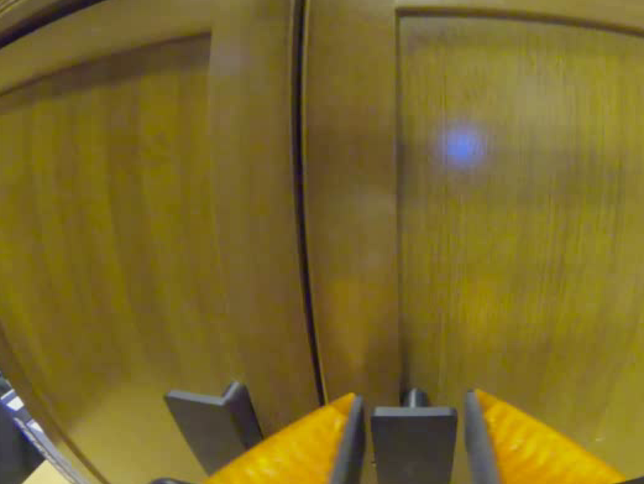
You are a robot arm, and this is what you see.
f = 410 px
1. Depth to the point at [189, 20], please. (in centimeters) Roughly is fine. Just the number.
12
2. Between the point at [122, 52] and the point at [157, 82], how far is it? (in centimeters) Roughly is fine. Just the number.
3
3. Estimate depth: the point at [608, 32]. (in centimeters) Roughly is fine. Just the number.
9
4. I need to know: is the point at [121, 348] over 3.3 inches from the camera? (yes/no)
yes
